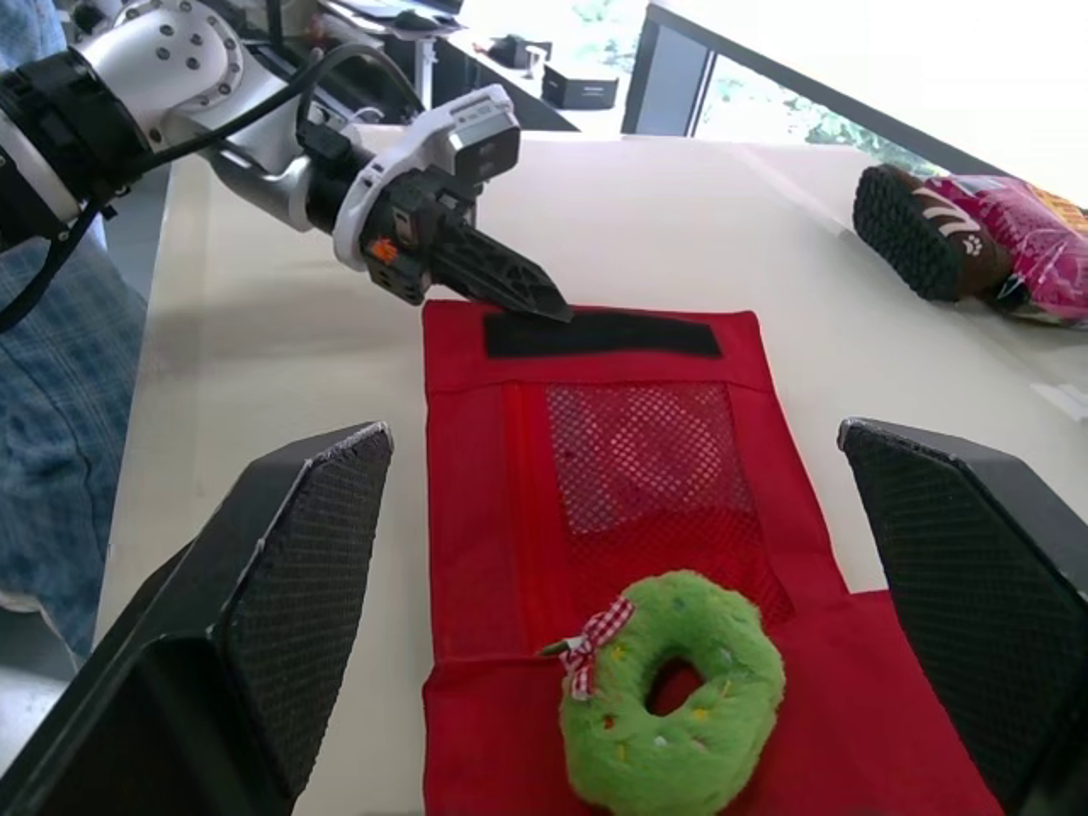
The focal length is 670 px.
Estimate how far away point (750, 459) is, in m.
0.332
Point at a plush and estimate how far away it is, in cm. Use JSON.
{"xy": [680, 704], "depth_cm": 21.2}
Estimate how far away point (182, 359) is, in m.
0.363
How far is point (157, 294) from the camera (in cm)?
40.3
